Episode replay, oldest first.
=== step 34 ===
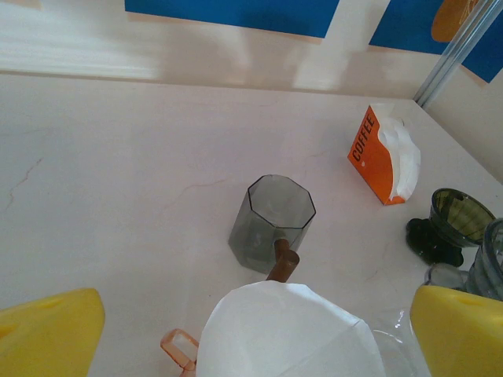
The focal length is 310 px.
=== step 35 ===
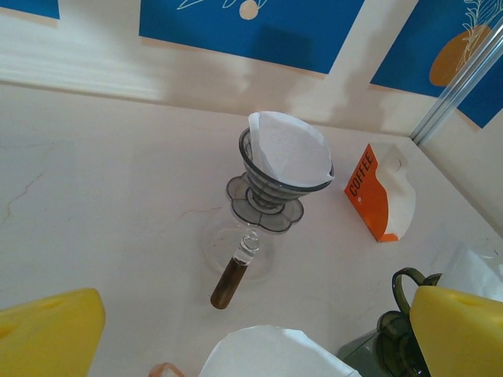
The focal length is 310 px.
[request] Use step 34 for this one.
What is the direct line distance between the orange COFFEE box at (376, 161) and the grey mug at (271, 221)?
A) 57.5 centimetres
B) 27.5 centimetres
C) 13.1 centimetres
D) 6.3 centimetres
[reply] B) 27.5 centimetres
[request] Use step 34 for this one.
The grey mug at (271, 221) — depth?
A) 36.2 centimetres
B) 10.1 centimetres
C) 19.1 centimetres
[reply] A) 36.2 centimetres
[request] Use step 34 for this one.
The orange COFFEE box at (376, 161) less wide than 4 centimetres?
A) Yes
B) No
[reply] B) No
